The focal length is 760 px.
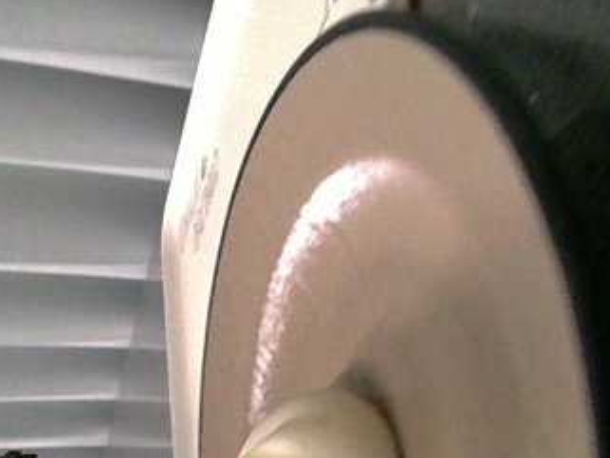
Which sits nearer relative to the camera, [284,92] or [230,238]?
[284,92]

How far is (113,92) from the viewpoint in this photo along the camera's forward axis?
26.53 inches

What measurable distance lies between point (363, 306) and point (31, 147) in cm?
53.0

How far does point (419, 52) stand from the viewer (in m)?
0.143

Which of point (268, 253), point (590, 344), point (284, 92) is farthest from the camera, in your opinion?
point (268, 253)

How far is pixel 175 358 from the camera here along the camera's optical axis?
1.840ft

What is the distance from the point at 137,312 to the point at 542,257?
815 mm

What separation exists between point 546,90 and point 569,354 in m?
0.105

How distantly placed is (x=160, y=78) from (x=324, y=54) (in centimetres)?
47.1

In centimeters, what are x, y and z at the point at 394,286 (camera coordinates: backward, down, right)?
(-19.9, 1.5, 2.3)

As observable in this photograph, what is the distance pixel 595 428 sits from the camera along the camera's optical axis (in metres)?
0.091

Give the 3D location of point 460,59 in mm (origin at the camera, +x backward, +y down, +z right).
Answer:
(-130, -28, 26)

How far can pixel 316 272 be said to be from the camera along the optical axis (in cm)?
24.0

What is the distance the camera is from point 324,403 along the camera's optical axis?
0.631ft

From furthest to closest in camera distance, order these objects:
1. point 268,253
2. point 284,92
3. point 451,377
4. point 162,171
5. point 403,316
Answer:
point 162,171 > point 268,253 > point 284,92 > point 403,316 > point 451,377

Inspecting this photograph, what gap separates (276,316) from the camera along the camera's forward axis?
0.260 m

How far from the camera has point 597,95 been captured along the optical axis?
0.170 meters

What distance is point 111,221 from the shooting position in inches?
30.97

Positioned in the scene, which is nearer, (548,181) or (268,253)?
(548,181)

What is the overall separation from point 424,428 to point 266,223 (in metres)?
0.095

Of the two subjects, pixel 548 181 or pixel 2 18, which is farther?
pixel 2 18

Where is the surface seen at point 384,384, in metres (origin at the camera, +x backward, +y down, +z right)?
(-0.200, 0.042, 0.021)

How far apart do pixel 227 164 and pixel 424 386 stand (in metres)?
0.333
